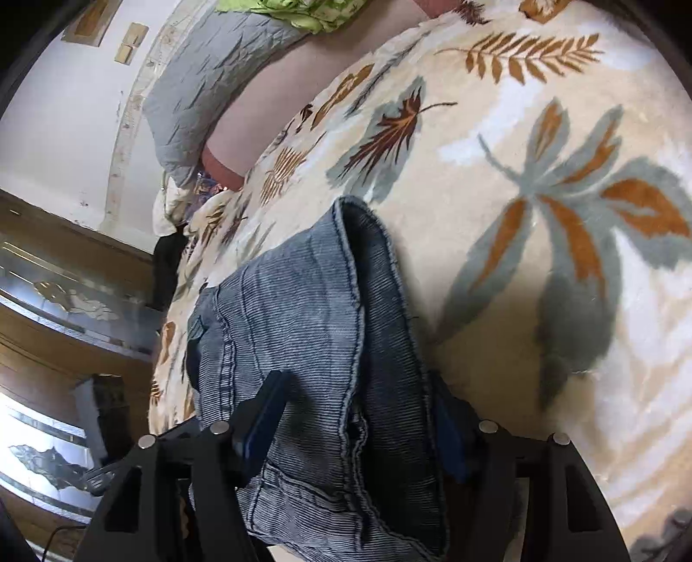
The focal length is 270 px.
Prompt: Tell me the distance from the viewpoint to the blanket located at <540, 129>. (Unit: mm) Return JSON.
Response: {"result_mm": 101}

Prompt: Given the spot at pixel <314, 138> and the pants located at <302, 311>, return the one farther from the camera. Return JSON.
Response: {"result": "spot at pixel <314, 138>"}

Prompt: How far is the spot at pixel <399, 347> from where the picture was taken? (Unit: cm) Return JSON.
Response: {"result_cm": 11.0}

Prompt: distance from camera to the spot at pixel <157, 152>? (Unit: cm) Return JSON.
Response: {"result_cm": 55.3}

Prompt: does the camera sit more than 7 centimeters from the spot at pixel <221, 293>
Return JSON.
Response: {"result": true}

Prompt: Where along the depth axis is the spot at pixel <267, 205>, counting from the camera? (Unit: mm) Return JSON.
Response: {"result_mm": 371}

